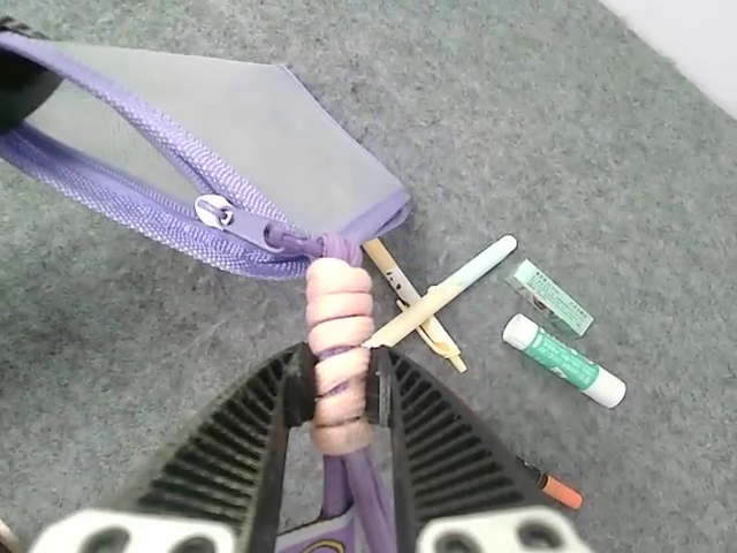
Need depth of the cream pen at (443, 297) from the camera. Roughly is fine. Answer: Roughly 32 centimetres.
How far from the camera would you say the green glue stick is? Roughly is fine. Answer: It's 32 centimetres away.
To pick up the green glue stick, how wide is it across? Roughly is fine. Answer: About 2 centimetres across.
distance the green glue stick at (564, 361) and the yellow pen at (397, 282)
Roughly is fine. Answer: Best guess: 11 centimetres.
